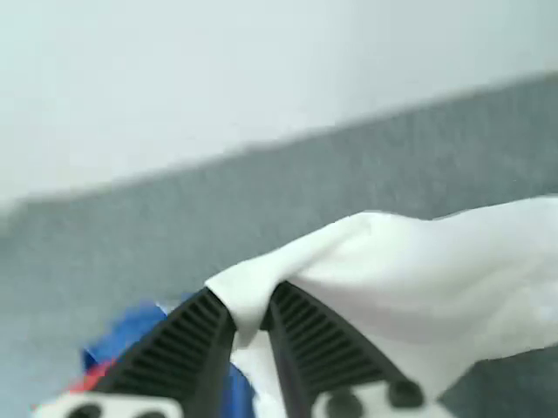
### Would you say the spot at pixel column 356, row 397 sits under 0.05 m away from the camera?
no

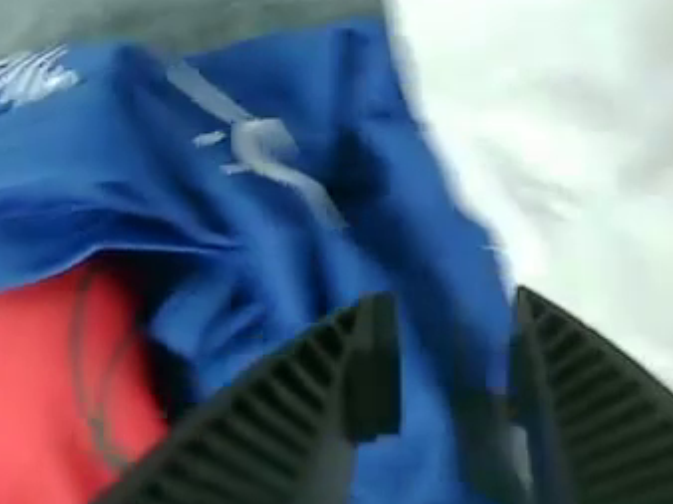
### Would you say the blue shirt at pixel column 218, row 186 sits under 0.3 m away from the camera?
yes

